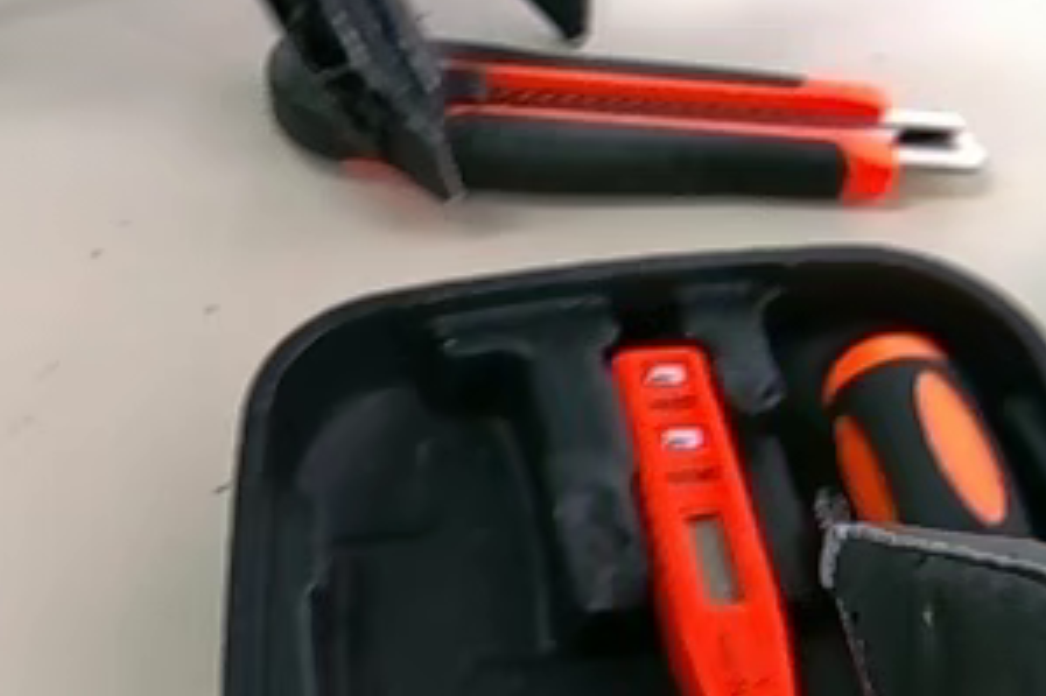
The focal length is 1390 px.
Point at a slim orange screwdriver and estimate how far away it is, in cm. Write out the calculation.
Location: (715, 606)
Edge pixels: (669, 654), (785, 626)
Size in pixels = sqrt((785 - 669)**2 + (654 - 626)**2) = 119 px
Real size ~ 1.9 cm
Distance from the camera = focal length * real size / size in pixels = 1390 * 1.9 / 119 = 22.2 cm
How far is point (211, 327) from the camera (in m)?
0.287
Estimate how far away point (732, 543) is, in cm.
22.5
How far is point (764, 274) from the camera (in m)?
0.253
